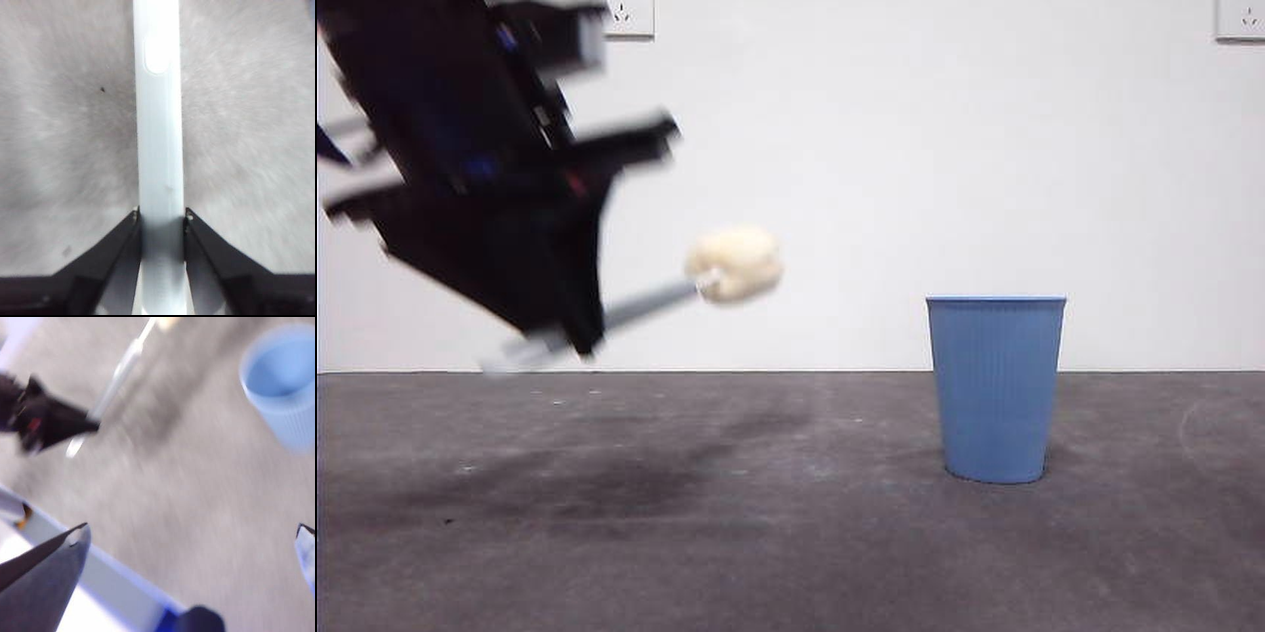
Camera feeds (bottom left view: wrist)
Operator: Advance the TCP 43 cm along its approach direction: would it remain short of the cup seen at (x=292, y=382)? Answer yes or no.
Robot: No
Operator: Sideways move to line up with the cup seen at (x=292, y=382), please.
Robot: My estimate is 10.5 cm right.
